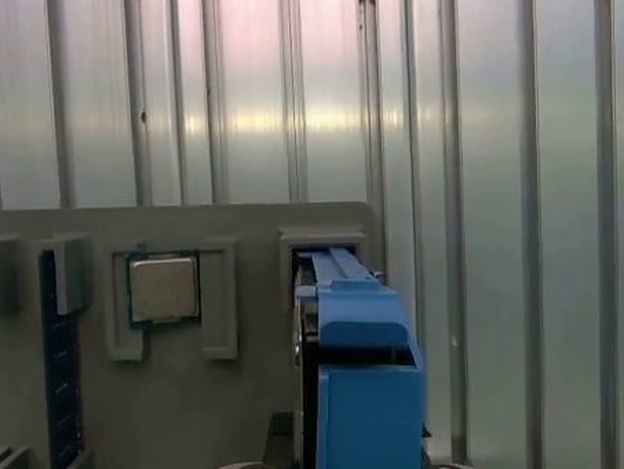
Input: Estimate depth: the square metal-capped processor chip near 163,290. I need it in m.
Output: 0.269 m
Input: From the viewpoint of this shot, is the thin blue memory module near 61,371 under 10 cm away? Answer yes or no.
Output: no
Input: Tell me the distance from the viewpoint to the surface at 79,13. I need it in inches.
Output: 10.9 in
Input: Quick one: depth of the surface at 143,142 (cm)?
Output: 28.4 cm
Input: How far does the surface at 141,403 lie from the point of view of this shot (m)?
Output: 0.282 m
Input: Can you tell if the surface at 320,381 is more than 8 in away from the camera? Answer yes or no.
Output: no
